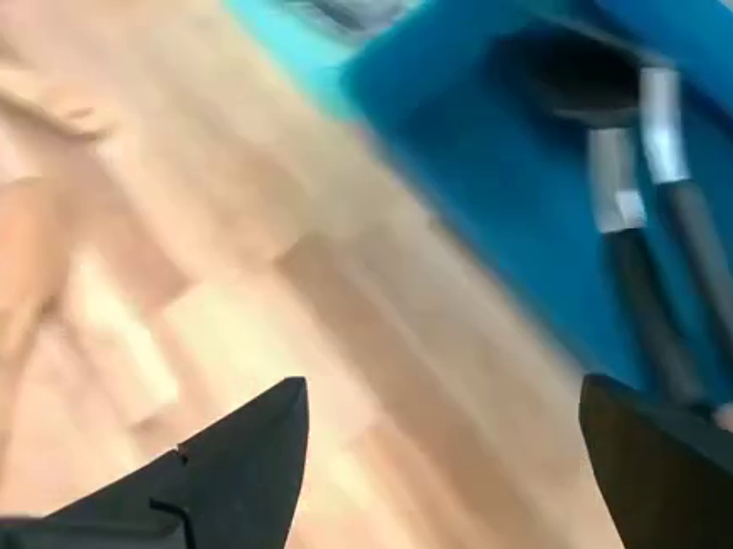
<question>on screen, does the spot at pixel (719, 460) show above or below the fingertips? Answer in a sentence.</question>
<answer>In the shot, the spot at pixel (719, 460) is below the fingertips.</answer>
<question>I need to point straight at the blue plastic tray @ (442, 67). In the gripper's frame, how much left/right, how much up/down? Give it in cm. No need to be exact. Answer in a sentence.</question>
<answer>The alignment correction needed for the blue plastic tray @ (442, 67) in the gripper's frame is 2 cm right and 7 cm up.</answer>
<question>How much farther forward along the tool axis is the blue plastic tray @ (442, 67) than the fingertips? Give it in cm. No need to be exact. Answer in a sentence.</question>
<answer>The along-axis distance from the fingertips to the blue plastic tray @ (442, 67) works out to 28 cm.</answer>
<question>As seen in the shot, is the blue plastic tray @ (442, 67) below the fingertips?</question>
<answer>No.</answer>
